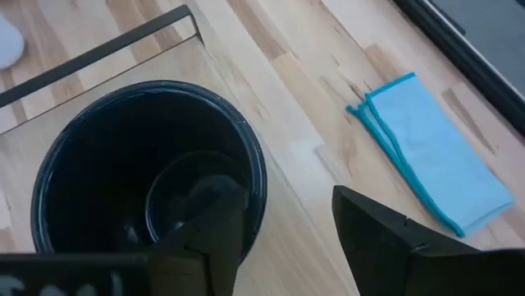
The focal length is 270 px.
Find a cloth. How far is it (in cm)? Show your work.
Location: (458, 189)
Endpoints: (378, 89), (487, 223)
Span in the image = √((487 − 378)² + (223 − 89)²) = 173 px
True span ≈ 20.1 cm
Depth = focal length × true span / span in the image = 270 × 20.1 / 173 = 31.4 cm
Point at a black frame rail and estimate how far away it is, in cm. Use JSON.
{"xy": [175, 15], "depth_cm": 21.0}
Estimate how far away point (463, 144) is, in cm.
33.4
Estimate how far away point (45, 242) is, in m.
0.108
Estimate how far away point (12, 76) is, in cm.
41.4
